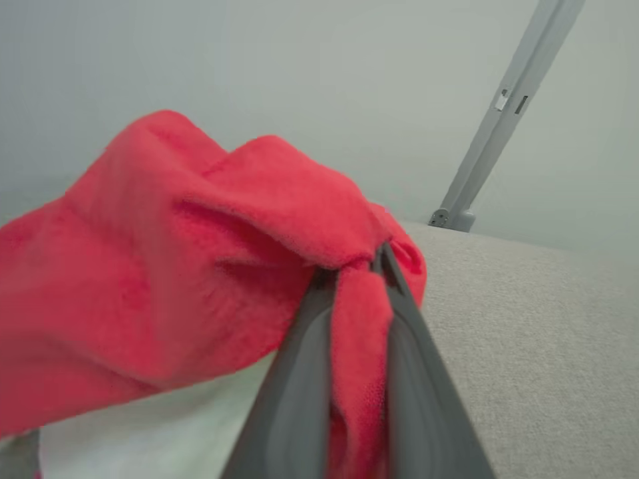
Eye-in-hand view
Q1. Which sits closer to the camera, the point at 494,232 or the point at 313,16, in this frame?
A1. point at 313,16

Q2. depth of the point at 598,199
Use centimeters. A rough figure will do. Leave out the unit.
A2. 68

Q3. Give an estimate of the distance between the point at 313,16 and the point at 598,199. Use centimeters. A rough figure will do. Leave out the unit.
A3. 72

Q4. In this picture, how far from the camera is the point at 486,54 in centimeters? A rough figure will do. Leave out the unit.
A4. 51

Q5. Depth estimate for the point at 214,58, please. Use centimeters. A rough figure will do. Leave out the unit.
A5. 52

